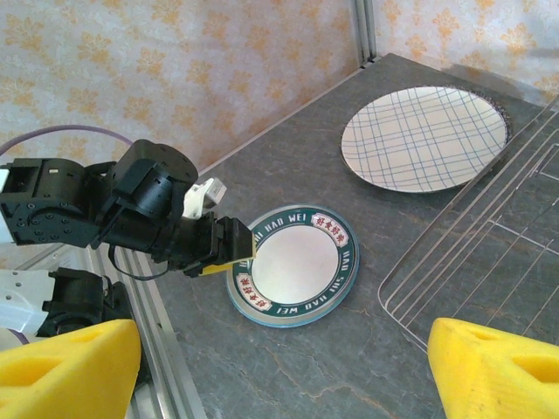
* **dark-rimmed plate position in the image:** (294, 264)
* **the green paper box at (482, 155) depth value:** not found
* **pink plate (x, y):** no pink plate visible
